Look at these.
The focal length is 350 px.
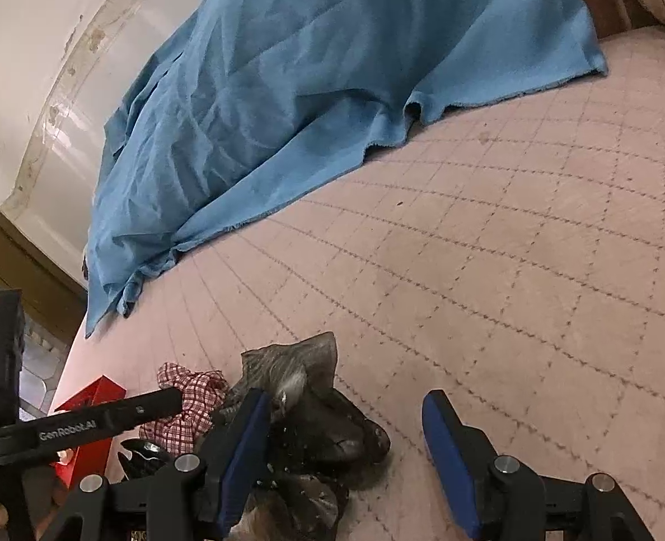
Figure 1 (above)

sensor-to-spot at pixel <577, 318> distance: 0.117 m
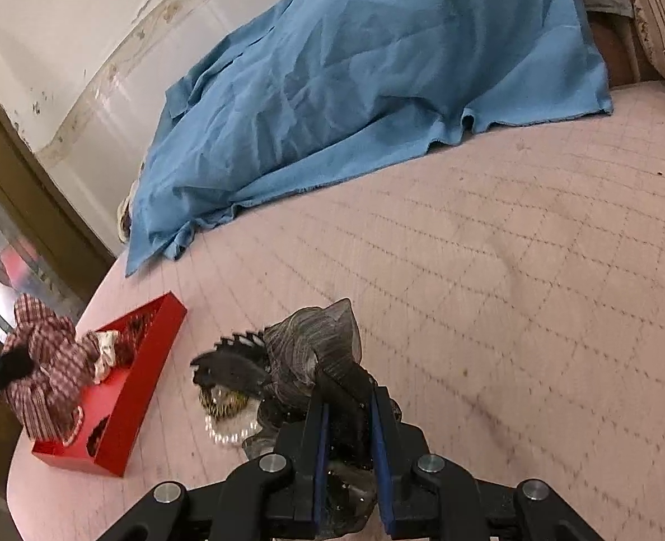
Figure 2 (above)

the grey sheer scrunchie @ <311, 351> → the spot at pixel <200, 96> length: 0.897 m
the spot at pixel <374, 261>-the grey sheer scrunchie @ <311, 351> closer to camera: the grey sheer scrunchie @ <311, 351>
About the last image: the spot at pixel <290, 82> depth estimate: 0.476 m
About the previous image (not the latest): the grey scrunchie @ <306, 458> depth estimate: 0.114 m
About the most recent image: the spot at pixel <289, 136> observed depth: 0.523 m
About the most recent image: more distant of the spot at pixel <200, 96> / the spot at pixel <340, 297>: the spot at pixel <200, 96>
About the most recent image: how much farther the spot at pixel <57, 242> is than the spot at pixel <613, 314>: 0.849 m
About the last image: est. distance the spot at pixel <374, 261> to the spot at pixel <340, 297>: 0.046 m
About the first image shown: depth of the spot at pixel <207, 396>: 0.206 m
